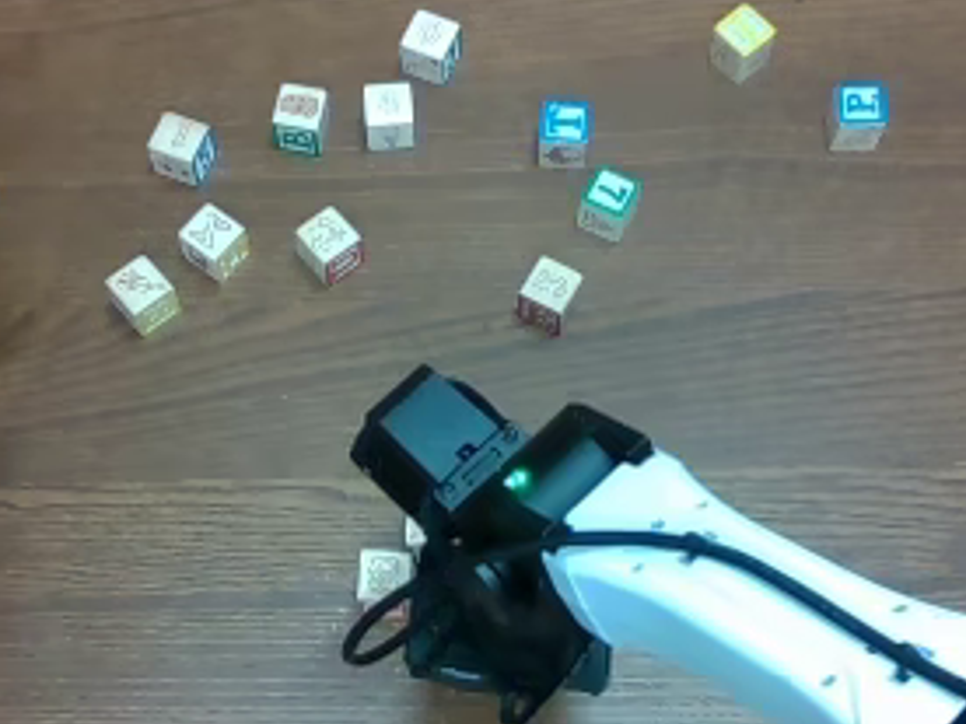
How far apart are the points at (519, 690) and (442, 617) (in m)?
0.055
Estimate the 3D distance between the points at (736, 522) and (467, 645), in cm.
24.6
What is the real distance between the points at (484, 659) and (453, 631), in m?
0.022
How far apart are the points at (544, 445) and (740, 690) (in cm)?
13.4
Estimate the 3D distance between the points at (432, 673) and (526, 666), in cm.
4.7
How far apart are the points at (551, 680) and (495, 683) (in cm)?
2.8
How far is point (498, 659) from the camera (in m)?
0.772
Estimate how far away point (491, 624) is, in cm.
73.9
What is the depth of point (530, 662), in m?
0.772
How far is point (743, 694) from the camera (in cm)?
56.3
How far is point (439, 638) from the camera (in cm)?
78.7
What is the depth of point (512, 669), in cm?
78.2
